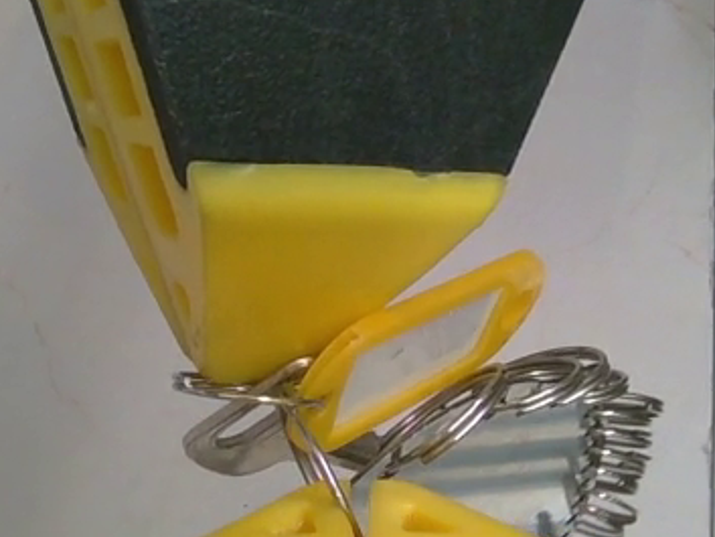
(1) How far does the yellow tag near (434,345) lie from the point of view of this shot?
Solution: Approximately 10.7 cm.
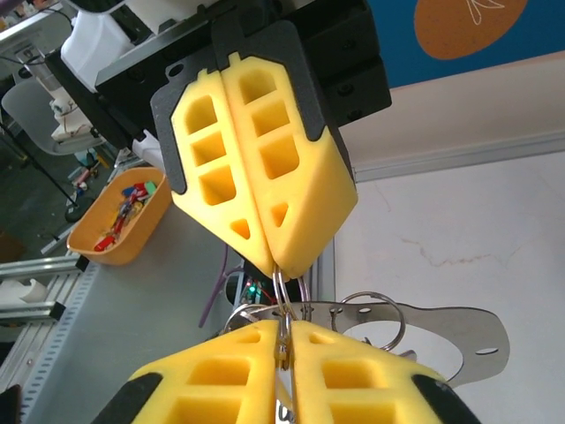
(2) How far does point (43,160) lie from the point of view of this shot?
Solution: Approximately 302.3 cm.
